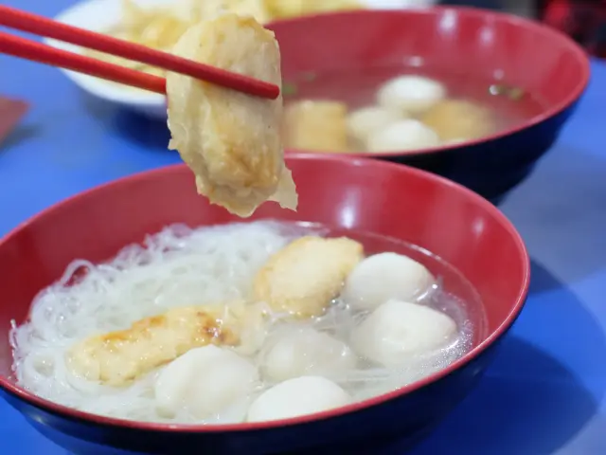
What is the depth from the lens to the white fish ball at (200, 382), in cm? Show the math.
Edge pixels: (155, 381), (257, 381)
Real span across the view ≈ 3.0 cm
Span in the image = 257 - 155 = 102 px
Focal length ≈ 1430 px
Depth = focal length × real span / span in the image = 1430 × 3.0 / 102 = 42.1 cm
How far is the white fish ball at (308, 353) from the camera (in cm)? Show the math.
Edge pixels: (261, 365), (356, 358)
Real span across the view ≈ 2.9 cm
Span in the image = √((356 - 261)² + (365 - 358)²) = 95 px
Depth = focal length × real span / span in the image = 1430 × 2.9 / 95 = 43.7 cm
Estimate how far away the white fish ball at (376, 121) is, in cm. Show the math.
Edge pixels: (351, 136), (398, 109)
Real span across the view ≈ 2.2 cm
Span in the image = √((398 - 351)² + (136 - 109)²) = 54 px
Depth = focal length × real span / span in the image = 1430 × 2.2 / 54 = 58.3 cm
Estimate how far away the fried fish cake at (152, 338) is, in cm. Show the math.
Edge pixels: (74, 372), (261, 304)
Real span across the view ≈ 6.1 cm
Span in the image = √((261 - 74)² + (372 - 304)²) = 199 px
Depth = focal length × real span / span in the image = 1430 × 6.1 / 199 = 43.8 cm
